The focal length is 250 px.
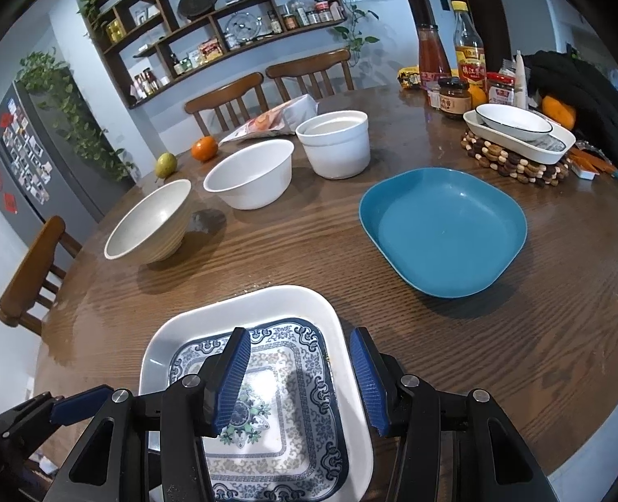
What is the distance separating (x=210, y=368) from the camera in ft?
0.259

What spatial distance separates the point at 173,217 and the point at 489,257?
11.10 inches

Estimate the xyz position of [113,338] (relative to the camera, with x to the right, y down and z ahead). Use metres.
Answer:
(-0.219, 0.095, 0.206)

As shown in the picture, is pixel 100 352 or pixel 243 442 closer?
pixel 243 442

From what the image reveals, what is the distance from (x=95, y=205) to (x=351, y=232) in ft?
4.635

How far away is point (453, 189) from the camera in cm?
20.2

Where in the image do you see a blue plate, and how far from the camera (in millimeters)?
(442, 229), 185 millimeters

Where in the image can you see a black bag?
(581, 86)

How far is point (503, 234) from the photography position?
15.3 cm

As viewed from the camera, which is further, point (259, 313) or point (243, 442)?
point (259, 313)

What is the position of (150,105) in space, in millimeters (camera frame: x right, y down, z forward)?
(-943, -906, 1111)

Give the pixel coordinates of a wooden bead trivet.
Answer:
[515, 160]

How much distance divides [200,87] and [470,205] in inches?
58.88

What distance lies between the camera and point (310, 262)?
0.666 feet

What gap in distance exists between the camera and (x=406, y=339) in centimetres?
13.7

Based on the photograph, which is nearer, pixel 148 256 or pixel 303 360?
pixel 303 360

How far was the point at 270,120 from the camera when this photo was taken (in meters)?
0.412

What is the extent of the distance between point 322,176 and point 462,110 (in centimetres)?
28.5

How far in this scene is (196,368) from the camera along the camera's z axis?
0.493 ft

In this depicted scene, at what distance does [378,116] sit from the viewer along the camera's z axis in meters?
0.407
